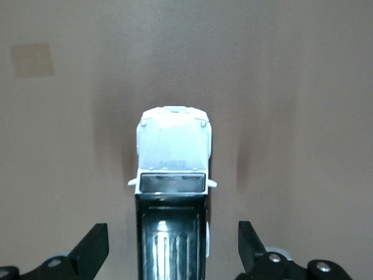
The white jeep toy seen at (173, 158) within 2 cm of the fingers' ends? No
